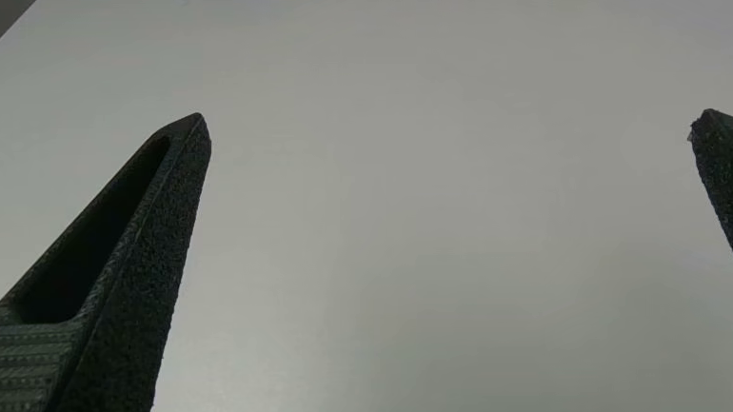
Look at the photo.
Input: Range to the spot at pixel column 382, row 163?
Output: 0.314m
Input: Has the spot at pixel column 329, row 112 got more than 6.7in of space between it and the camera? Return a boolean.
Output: true
